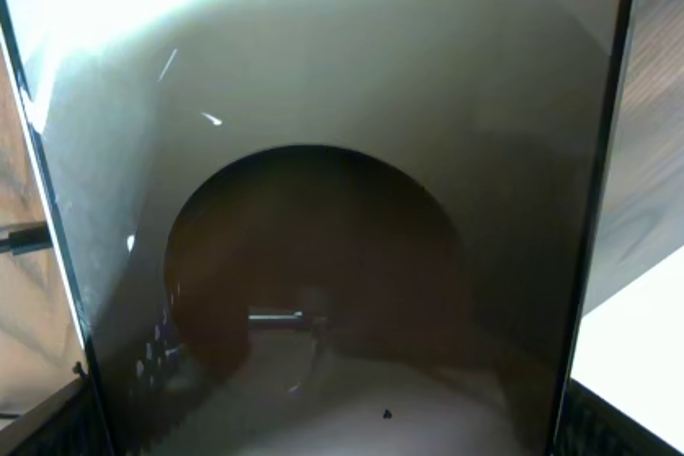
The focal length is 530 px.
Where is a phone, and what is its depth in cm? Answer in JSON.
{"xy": [315, 95], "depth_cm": 7.5}
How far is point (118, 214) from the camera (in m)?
0.08
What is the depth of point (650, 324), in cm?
54.4
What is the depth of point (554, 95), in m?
0.08
